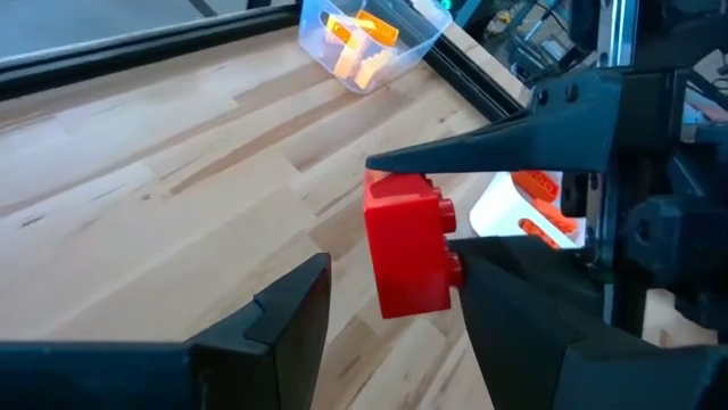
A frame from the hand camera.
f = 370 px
Q1. What distance is the surface at (140,201) from the camera at (centimeters)? Reply in plain English.
A1. The camera sees the surface at (140,201) at a depth of 29.8cm.

Q2. Tell me the distance from the viewpoint to the surface at (139,59). Answer in centimeters. Reply in plain English.
A2. Looking through the camera, the surface at (139,59) is about 36.2cm away.

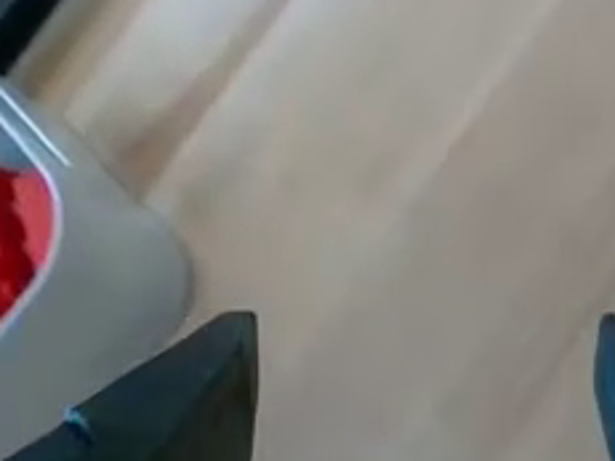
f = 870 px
Q3. What distance is the surface at (81,299) from the camera at (centimeters)? Reply in plain English.
A3. The camera sees the surface at (81,299) at a depth of 24.9cm.

Q4. Tell me the distance from the viewpoint to the surface at (67,393). Answer in centimeters. Reply in plain English.
A4. Looking through the camera, the surface at (67,393) is about 27.6cm away.

